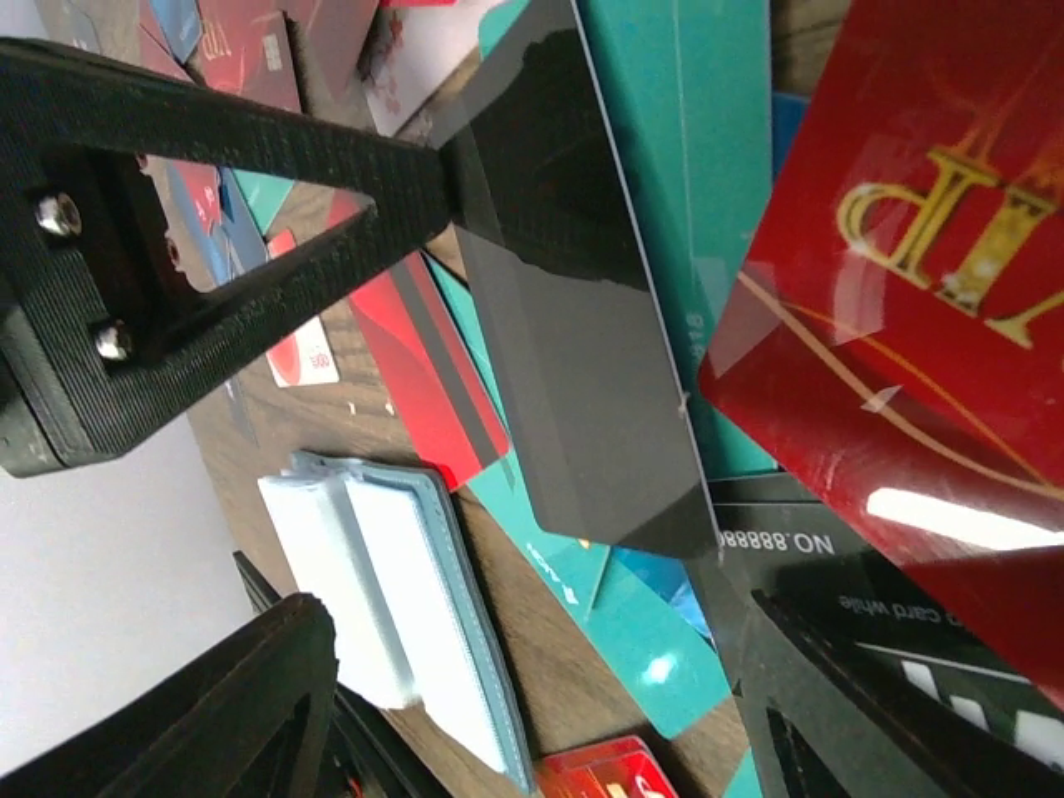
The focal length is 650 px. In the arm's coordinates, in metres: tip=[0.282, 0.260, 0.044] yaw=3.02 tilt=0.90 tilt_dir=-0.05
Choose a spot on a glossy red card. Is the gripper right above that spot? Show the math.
Glossy red card: pixel (888, 348)
Going straight down, the gripper lands at: (668, 553)
Offset right in the picture ~ 0.027 m
Offset up in the picture ~ 0.048 m
Picture right, in the arm's axes = (cos(yaw), sin(yaw)) = (cos(3.02), sin(3.02)) = (-0.993, 0.121)
Picture up, in the arm's axes = (-sin(yaw), cos(yaw)) = (-0.121, -0.993)
Move = offset right * picture right + offset up * picture up = 0.027 * (-0.993, 0.121) + 0.048 * (-0.121, -0.993) = (-0.033, -0.044) m
Target = tip + move = (0.282, 0.260) + (-0.033, -0.044) = (0.249, 0.216) m
Distance to move = sqrt((-0.033)**2 + (-0.044)**2) = 0.055 m
Lined up (within 0.02 m)? 0.055 >= 0.02, so no
